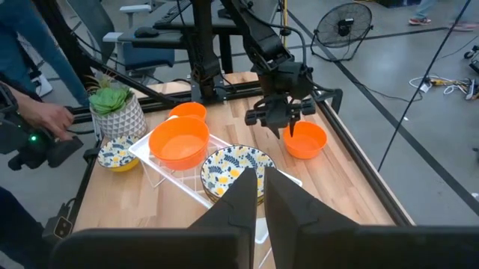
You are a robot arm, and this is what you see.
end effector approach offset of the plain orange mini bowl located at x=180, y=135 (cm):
40.1
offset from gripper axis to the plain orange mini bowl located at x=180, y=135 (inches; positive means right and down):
[-5.3, 5.1]
